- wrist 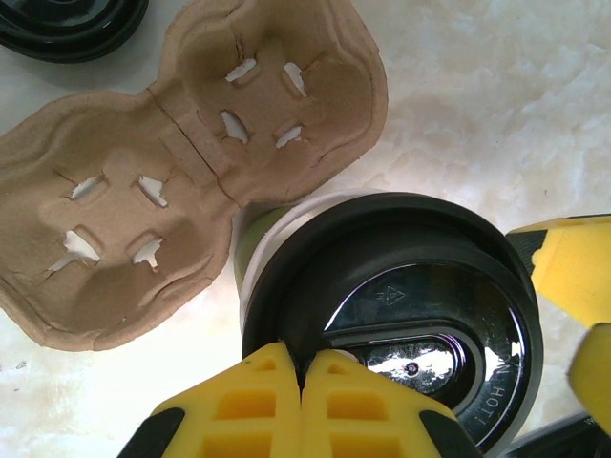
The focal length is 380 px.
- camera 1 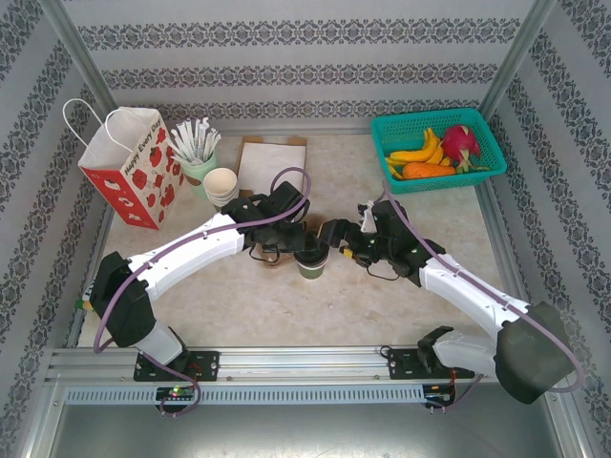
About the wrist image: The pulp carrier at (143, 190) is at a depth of 211 millimetres.
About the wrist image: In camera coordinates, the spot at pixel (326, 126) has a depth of 220 millimetres.
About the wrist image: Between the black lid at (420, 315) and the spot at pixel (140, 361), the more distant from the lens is the spot at pixel (140, 361).
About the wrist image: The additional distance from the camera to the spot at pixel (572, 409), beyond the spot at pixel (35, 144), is 183 millimetres.
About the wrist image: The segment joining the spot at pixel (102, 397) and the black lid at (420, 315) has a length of 203 millimetres.
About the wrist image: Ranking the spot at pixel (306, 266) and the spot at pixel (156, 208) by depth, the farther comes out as the spot at pixel (156, 208).
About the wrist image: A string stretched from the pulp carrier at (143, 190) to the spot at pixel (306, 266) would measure 148 millimetres.
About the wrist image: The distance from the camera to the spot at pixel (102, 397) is 217 millimetres.
